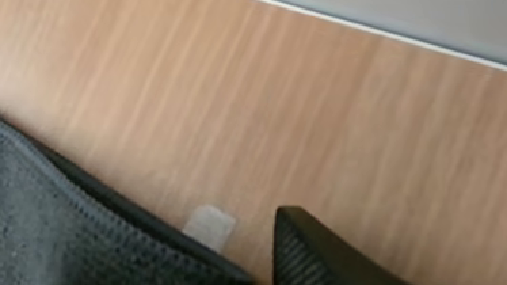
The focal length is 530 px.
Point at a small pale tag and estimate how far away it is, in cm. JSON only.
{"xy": [209, 224], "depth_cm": 12.9}
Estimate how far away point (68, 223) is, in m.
0.145
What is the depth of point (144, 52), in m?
0.154
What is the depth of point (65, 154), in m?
0.154
